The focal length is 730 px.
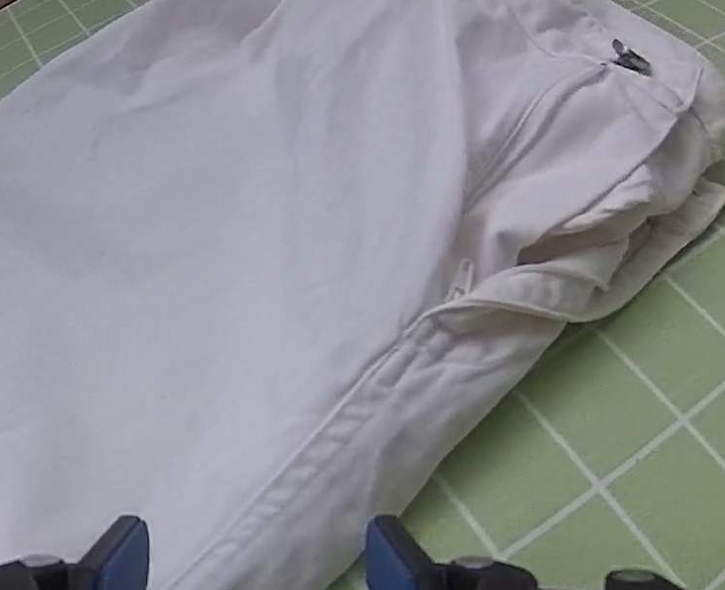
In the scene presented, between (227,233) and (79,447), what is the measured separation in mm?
93

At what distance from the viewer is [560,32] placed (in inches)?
10.82

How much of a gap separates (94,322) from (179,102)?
11.3 centimetres

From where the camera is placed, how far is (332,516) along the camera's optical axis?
19.4cm

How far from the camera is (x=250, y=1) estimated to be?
1.081ft

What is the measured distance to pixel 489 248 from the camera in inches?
8.55

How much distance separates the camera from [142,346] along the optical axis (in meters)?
0.24

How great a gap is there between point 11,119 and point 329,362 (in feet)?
0.74

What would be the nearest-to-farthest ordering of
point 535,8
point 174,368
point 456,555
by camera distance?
point 456,555
point 174,368
point 535,8

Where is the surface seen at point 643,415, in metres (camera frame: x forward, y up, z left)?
(0.224, -0.037, -0.092)

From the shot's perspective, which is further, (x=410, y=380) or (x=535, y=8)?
(x=535, y=8)

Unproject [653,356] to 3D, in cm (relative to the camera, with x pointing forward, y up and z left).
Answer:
(23.8, -1.9, -10.1)

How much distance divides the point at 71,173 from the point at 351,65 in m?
0.13

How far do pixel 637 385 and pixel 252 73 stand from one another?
20.4 centimetres

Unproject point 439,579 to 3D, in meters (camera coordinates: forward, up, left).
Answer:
(0.097, -0.040, -0.012)

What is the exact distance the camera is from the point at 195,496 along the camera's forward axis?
0.20 m

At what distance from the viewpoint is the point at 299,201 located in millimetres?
254

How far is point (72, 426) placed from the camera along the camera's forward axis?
0.740 ft

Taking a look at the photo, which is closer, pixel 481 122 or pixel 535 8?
pixel 481 122

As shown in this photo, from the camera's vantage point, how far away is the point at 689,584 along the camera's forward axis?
187 mm

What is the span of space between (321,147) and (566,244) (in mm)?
94

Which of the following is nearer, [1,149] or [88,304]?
[88,304]

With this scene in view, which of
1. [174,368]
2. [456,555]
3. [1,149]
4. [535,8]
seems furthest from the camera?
[1,149]
